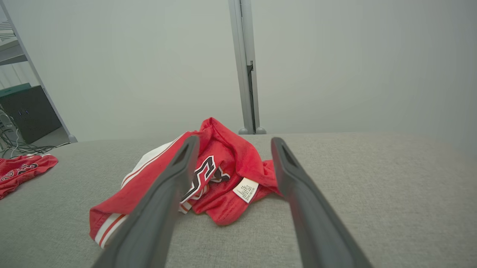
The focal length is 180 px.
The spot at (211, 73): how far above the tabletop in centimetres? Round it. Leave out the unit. 12
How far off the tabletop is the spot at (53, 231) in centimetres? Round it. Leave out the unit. 0
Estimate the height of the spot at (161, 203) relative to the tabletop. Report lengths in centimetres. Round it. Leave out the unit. 15
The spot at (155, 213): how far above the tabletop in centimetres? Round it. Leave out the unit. 15
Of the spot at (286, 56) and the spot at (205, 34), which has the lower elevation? spot at (286, 56)
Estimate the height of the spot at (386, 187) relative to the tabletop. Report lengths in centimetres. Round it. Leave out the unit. 0
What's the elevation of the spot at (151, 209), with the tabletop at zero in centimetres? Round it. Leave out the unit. 15
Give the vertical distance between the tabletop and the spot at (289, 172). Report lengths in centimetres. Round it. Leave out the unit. 14
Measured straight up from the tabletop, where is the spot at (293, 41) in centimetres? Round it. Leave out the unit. 19
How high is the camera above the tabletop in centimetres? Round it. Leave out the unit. 20
